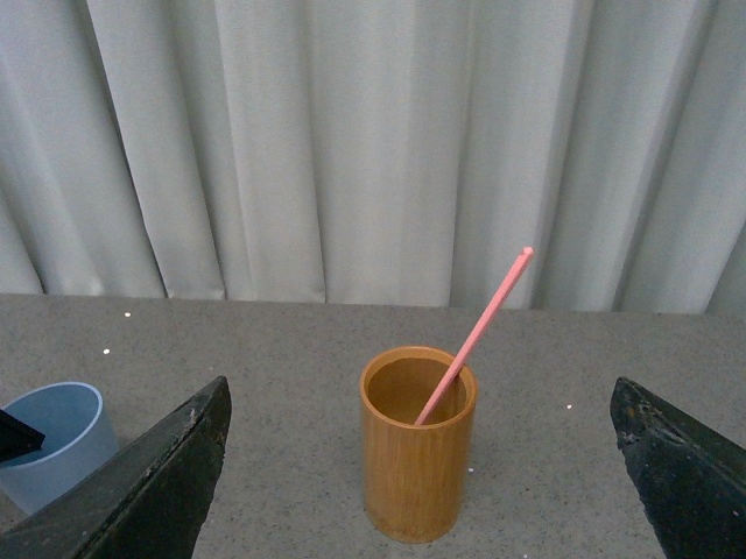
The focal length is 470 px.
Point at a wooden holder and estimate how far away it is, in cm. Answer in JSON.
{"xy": [413, 465], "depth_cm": 29.8}
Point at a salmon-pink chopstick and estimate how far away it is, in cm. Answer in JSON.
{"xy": [519, 267], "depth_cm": 29.8}
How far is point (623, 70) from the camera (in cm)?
49.8
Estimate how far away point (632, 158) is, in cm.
53.3
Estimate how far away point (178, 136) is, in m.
0.520
